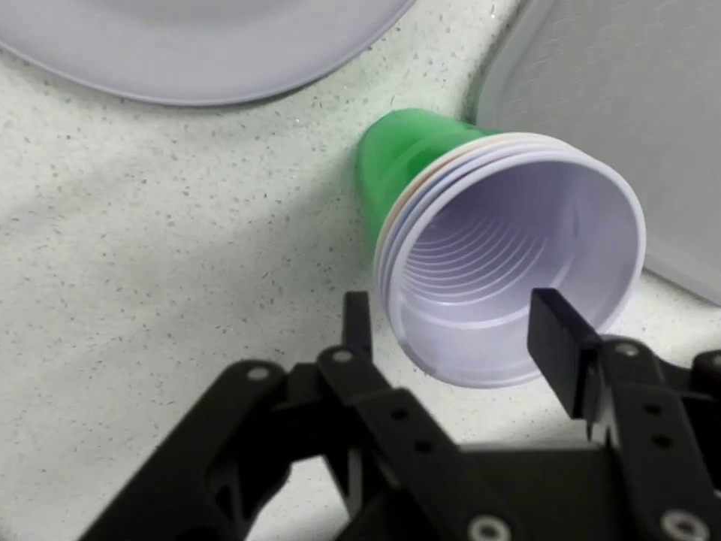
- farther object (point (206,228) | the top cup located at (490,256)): Point (206,228).
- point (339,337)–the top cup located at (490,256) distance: 13.9 cm.
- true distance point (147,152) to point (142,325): 10.7 cm.
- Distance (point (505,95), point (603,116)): 6.5 cm.
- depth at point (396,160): 22.4 cm.
